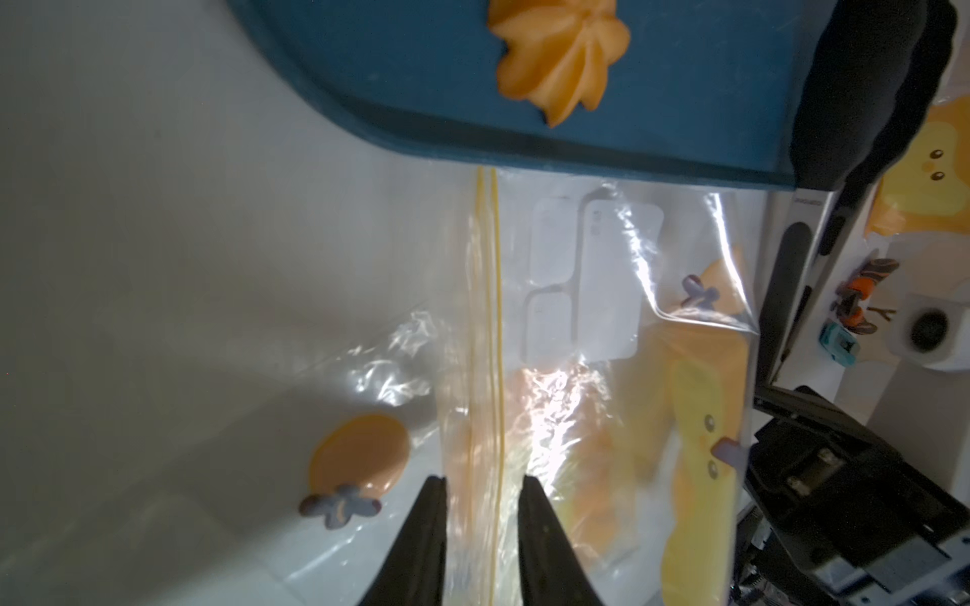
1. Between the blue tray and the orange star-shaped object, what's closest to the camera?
orange star-shaped object
